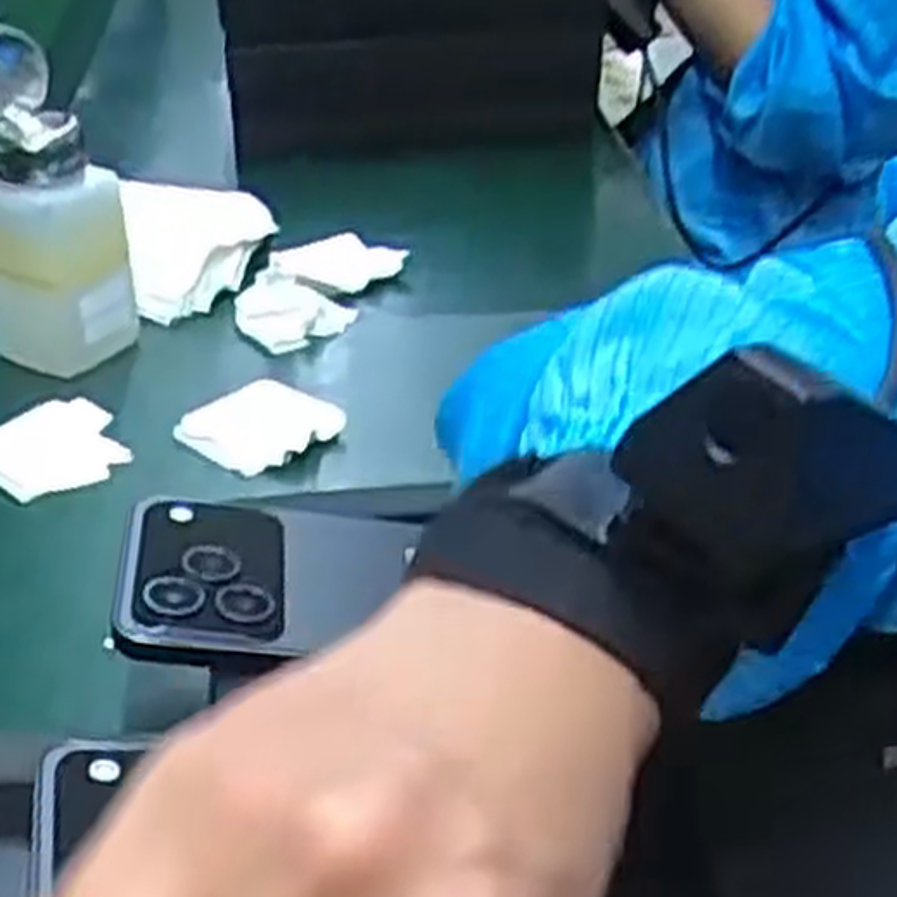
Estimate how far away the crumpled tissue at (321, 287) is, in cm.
66.4
